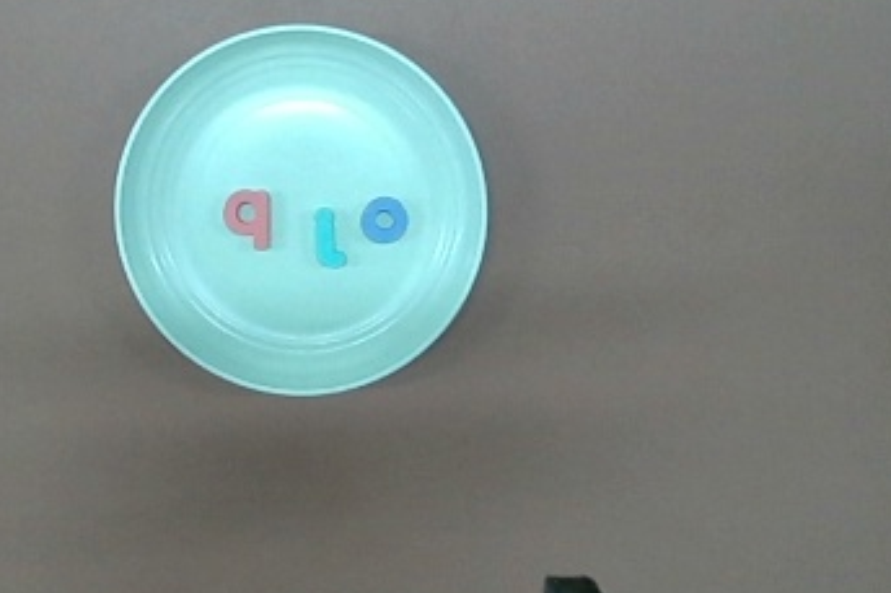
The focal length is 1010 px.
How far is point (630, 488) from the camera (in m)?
0.569
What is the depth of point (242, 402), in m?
0.568
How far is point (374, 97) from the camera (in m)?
0.538
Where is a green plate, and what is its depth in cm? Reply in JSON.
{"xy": [301, 208], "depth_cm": 55.0}
